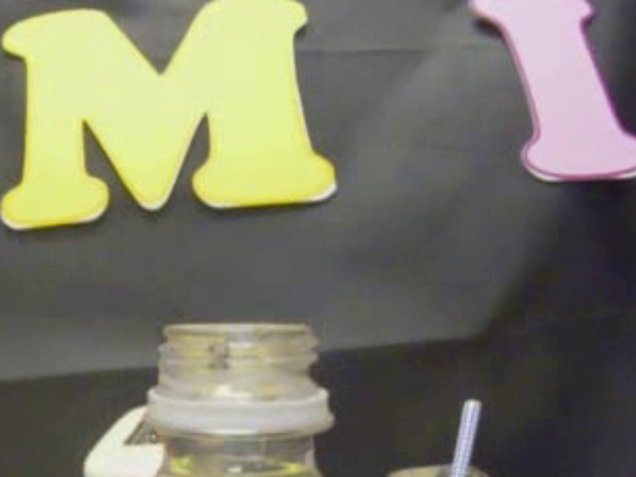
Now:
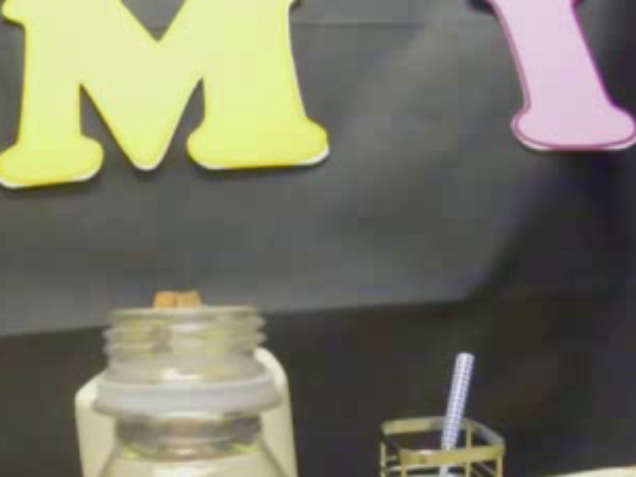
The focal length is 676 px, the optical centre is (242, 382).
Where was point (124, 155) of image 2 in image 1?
[129, 194]
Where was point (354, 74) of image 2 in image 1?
[361, 104]
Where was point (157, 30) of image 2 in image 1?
[160, 61]
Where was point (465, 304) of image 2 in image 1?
[475, 342]
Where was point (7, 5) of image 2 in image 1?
[7, 37]
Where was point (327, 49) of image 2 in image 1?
[333, 78]
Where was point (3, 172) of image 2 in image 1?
[8, 212]
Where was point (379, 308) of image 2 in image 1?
[389, 348]
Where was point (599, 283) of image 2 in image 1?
[609, 314]
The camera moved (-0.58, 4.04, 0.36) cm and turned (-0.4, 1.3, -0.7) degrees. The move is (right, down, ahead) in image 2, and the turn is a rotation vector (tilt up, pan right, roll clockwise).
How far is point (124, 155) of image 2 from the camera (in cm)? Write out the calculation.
In image 1: (129, 194)
Lens distortion: too large to triangulate
Depth by eye ≈ 62.9 cm
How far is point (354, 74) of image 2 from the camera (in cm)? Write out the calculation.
In image 1: (361, 104)
Lens distortion: too large to triangulate
Depth by eye ≈ 64.0 cm
